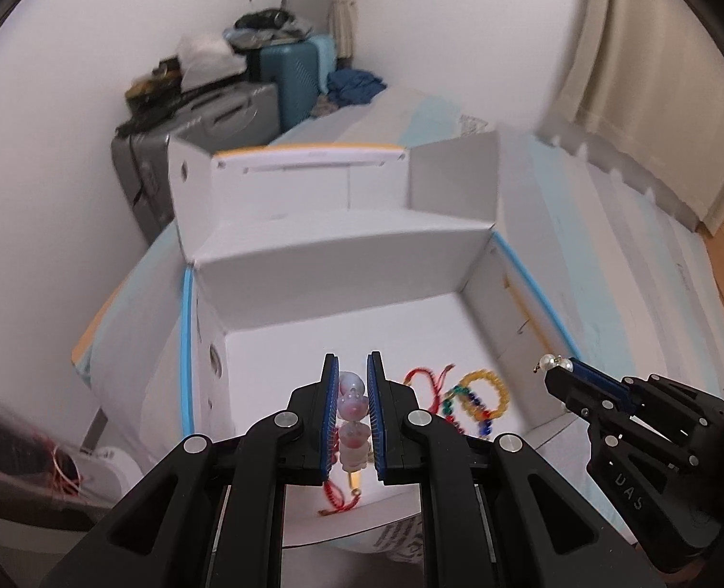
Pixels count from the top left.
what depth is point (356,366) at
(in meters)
Roughly 0.324 m.
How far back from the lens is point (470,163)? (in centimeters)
It's 35.1 cm away.
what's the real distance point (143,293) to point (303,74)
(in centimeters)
They're about 81.8 cm apart.
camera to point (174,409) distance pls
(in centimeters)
Maybe 26.8 cm.
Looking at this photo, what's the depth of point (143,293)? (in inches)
The camera is 13.7 in from point (143,293).
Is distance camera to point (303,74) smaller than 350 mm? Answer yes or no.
no
